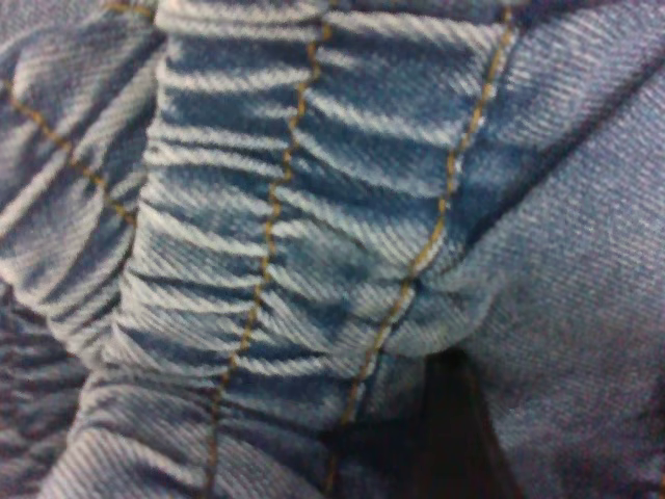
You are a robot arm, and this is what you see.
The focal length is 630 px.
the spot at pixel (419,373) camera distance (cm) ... 11.3
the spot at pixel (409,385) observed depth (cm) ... 11.3
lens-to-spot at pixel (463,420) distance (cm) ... 9.8
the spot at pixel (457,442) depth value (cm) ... 9.2
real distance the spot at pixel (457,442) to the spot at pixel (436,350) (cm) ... 2.1
